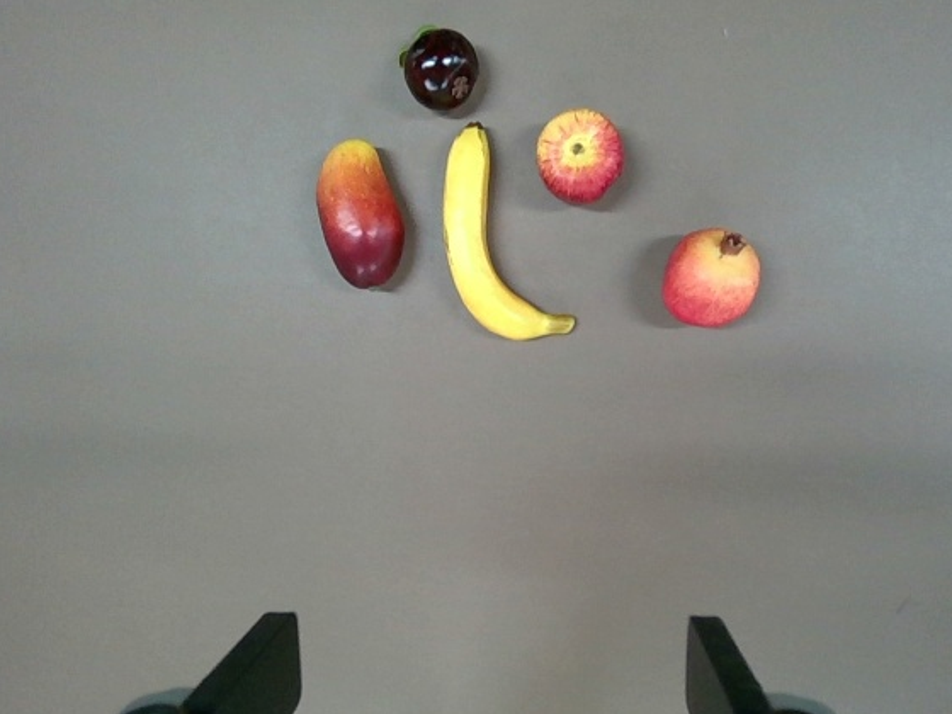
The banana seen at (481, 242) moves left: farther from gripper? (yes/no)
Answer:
yes
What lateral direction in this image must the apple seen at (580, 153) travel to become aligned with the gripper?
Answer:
left
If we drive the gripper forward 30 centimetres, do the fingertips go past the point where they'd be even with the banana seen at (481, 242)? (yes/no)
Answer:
no
